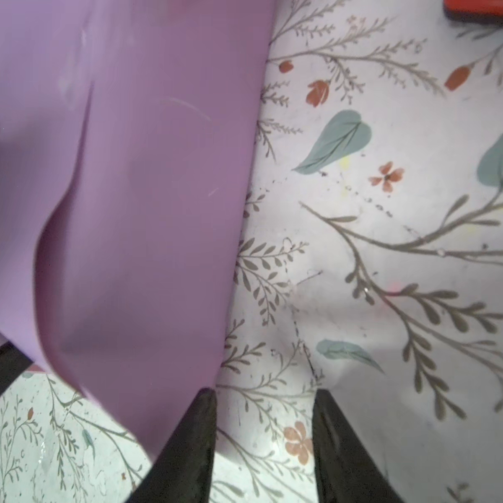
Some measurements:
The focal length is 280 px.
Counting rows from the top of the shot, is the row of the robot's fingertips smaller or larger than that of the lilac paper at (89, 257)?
Larger
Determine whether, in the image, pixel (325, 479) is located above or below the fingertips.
Below
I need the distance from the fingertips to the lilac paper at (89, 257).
About 7.2 centimetres
